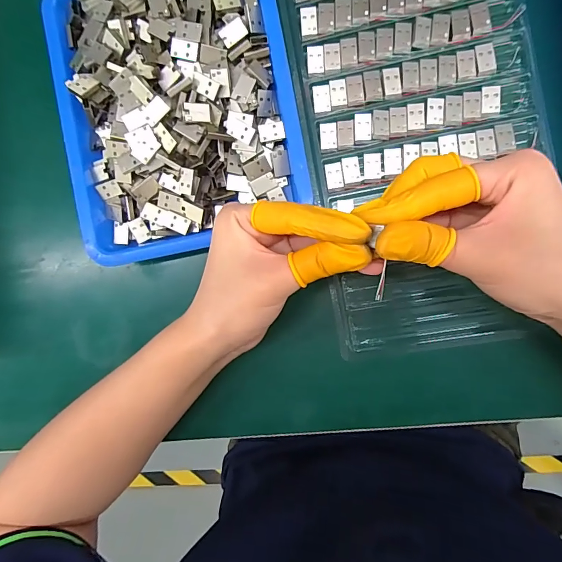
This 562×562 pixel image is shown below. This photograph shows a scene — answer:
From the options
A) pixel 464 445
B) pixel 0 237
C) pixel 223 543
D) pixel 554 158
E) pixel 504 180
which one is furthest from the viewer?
pixel 464 445

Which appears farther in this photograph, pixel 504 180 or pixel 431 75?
pixel 431 75

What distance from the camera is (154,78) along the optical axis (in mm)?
247

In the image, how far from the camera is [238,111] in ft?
0.827

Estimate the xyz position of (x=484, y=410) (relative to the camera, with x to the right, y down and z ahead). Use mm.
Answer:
(148, 92, 270)

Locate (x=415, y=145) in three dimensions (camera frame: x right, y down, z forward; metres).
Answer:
(0.094, -0.095, 0.249)

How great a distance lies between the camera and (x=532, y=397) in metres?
0.260

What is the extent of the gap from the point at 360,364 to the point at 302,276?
0.120m

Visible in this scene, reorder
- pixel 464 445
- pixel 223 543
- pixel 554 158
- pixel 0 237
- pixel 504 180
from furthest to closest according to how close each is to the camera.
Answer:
1. pixel 464 445
2. pixel 0 237
3. pixel 223 543
4. pixel 554 158
5. pixel 504 180

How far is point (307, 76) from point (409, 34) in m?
0.075

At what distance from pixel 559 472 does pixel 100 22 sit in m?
1.278

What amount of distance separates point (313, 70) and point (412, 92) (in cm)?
7.2

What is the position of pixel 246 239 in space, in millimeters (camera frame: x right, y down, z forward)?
(-18, -24, 204)

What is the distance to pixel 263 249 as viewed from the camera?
20.4cm

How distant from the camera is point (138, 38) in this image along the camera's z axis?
0.252m

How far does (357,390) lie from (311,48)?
252mm

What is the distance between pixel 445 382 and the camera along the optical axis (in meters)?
0.279

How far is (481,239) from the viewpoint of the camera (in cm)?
17.3

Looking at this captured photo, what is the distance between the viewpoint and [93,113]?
26.2cm

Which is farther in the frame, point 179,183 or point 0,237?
point 0,237

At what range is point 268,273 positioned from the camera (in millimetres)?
196

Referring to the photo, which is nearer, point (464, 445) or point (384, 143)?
point (384, 143)

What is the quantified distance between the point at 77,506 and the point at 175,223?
20.3cm
